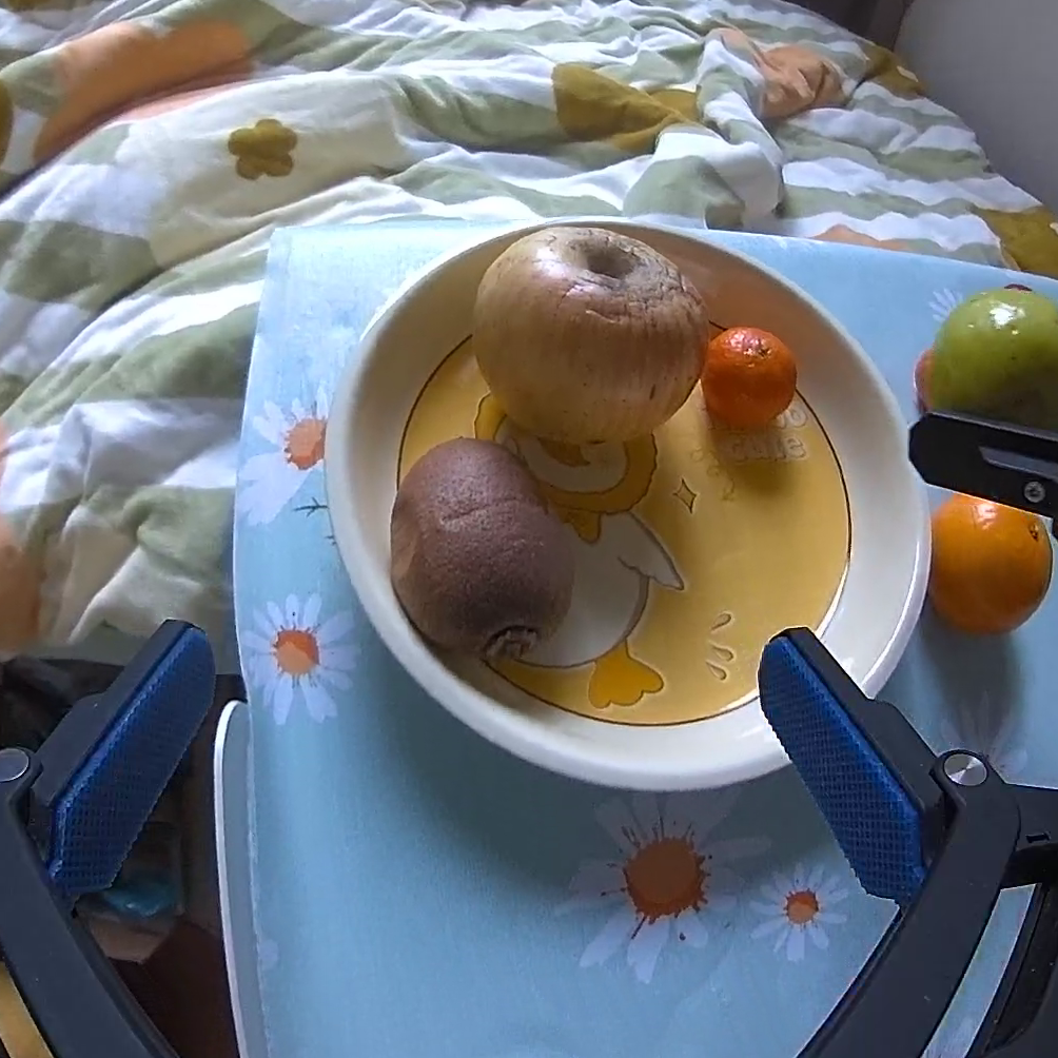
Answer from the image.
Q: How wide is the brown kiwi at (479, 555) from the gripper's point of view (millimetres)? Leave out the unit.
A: 47
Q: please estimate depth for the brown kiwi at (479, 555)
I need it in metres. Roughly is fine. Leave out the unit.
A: 0.16
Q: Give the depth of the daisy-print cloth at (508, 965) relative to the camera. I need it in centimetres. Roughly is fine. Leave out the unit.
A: 14
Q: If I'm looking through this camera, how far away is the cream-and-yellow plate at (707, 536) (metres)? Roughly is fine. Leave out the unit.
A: 0.21
